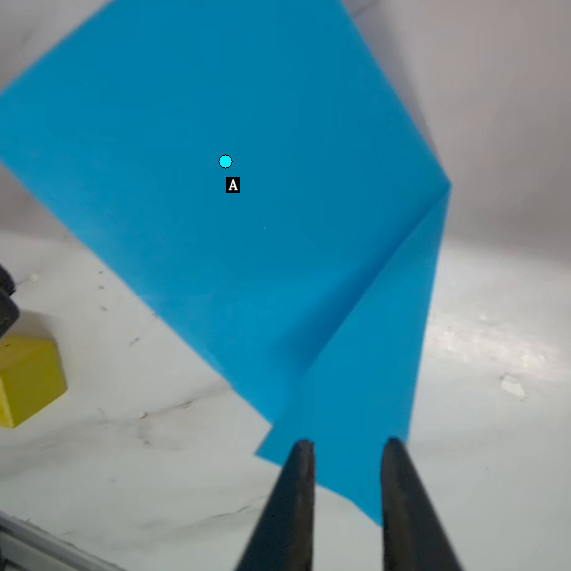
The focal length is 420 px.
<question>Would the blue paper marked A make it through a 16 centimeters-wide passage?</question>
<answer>Yes.</answer>
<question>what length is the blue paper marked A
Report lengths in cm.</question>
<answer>Approx. 13.6 centimeters.</answer>
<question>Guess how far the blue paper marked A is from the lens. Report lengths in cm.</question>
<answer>Approx. 12.1 centimeters.</answer>
